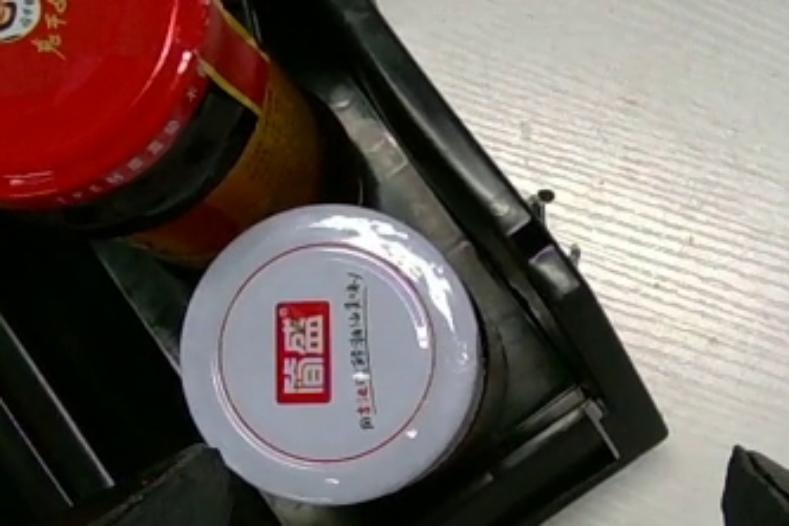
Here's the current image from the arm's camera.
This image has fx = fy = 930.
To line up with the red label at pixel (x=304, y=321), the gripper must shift left.
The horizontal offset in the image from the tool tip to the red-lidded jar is 7 cm to the left.
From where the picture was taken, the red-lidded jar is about 15 cm away.
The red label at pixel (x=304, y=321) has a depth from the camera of 19 cm.
